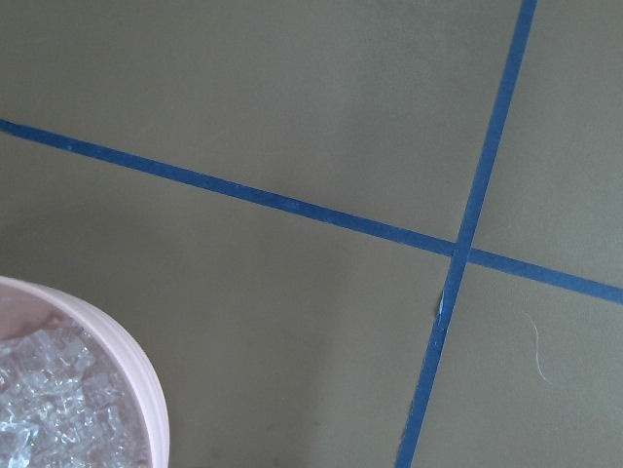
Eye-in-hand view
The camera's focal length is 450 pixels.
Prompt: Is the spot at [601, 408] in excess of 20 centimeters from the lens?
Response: Yep.

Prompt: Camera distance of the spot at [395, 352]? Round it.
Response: That's 31 centimeters.

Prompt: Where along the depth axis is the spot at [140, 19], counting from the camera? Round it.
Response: Somewhere near 33 centimeters.

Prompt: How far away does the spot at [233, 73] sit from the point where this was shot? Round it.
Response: 32 centimeters, roughly.

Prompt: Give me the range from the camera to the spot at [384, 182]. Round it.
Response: It's 31 centimeters away.

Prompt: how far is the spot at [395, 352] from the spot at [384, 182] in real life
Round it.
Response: Roughly 12 centimeters.

